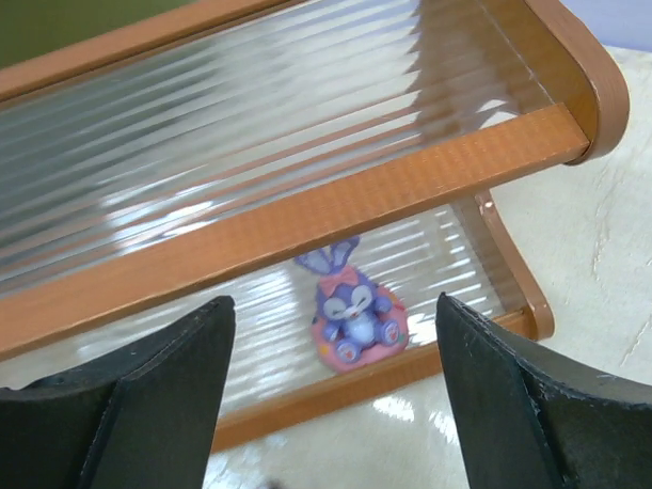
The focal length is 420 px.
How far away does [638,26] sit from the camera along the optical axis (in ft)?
1.106

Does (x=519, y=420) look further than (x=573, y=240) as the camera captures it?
No

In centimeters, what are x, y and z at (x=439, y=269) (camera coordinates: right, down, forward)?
(8.0, 1.8, 29.3)

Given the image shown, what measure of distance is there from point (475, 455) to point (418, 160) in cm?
9.5

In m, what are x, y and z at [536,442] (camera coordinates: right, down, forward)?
(0.038, 0.035, 0.072)

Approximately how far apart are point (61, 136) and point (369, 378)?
20.6cm

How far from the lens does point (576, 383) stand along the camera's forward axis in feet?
0.228

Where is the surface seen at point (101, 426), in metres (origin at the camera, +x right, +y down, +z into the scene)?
(-0.036, 0.029, 0.067)

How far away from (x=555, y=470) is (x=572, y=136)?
11.8 centimetres

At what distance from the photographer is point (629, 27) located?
0.341 meters

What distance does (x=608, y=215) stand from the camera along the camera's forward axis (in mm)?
293

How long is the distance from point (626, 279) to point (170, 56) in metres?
0.307

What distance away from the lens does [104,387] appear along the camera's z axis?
2.76 inches

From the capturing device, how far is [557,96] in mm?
151

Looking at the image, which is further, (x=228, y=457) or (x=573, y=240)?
(x=573, y=240)

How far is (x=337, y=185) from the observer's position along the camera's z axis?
150 mm

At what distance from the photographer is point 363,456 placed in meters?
0.252

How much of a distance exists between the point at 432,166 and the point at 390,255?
6.31 inches

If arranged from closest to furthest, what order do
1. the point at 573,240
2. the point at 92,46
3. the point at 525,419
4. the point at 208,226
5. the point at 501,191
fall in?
the point at 525,419 < the point at 208,226 < the point at 92,46 < the point at 573,240 < the point at 501,191

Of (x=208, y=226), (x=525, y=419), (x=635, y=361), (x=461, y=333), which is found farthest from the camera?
(x=635, y=361)

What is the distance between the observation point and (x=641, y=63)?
13.52 inches

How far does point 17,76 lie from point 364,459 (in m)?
0.280

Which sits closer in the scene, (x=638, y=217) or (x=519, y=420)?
(x=519, y=420)
